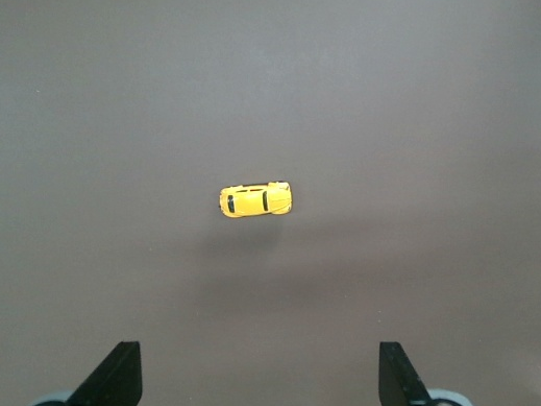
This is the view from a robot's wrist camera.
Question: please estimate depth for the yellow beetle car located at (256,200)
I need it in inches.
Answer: 23 inches

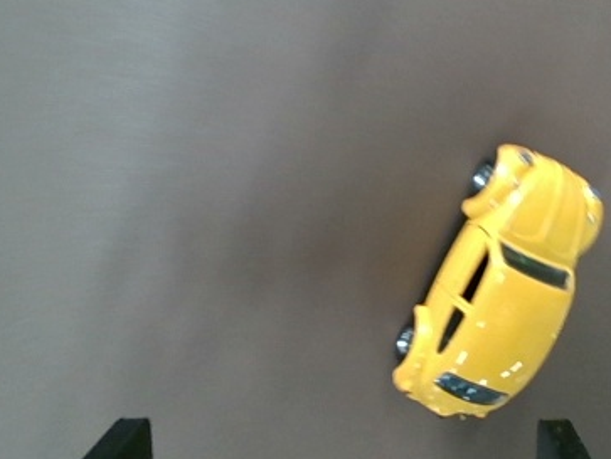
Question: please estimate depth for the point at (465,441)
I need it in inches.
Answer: 11 inches

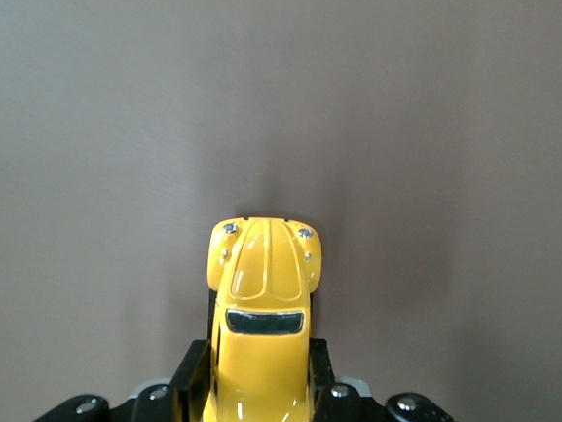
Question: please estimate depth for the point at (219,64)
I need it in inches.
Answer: 7 inches

